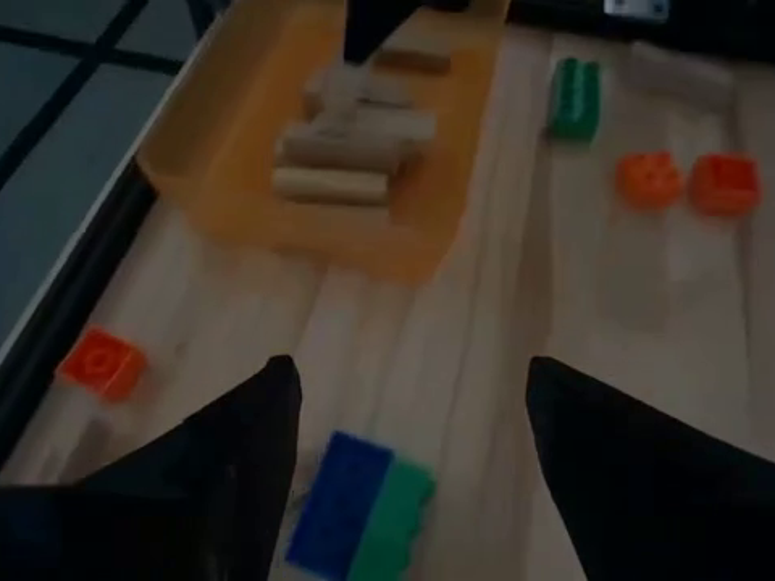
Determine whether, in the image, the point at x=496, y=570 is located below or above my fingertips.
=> below
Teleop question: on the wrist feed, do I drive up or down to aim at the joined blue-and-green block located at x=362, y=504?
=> down
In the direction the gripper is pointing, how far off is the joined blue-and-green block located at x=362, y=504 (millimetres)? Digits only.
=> 99
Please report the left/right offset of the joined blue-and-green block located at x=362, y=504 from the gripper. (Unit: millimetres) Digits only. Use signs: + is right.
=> -16
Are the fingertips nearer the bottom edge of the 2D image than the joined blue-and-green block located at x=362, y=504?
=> no
